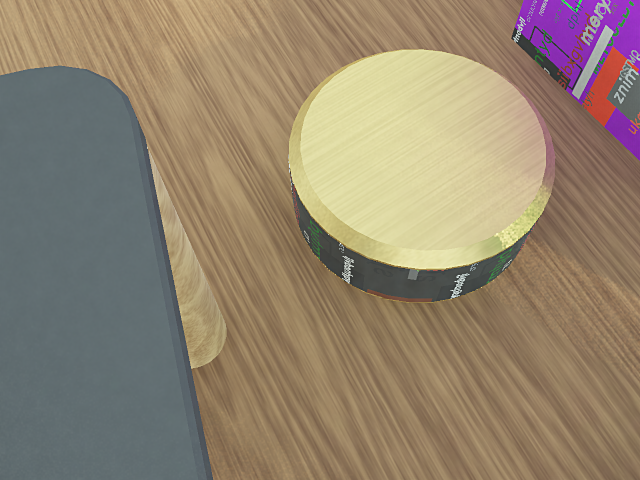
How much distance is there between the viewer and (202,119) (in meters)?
0.252

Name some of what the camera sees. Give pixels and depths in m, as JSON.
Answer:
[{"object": "can", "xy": [418, 174], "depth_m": 0.196}]

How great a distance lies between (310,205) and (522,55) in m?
0.128

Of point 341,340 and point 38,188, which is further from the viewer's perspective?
point 341,340

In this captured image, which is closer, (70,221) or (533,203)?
(70,221)

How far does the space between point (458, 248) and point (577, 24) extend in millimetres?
107

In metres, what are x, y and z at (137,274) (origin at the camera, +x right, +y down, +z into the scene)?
(-0.029, 0.005, 0.101)

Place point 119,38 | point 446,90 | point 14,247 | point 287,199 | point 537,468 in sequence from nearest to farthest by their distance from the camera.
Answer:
1. point 14,247
2. point 537,468
3. point 446,90
4. point 287,199
5. point 119,38

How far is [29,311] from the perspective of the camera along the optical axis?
0.098 metres

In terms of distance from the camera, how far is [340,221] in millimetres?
190

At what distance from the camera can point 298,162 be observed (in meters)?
0.201

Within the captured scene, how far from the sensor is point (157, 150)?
0.805 feet

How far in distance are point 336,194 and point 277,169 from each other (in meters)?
0.053

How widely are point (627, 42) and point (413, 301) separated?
113 millimetres

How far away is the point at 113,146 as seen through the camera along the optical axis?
11.2cm

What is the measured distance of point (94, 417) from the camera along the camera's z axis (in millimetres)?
91

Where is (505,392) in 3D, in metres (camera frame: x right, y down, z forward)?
(0.058, 0.048, 0.200)

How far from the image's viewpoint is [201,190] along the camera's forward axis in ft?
0.776
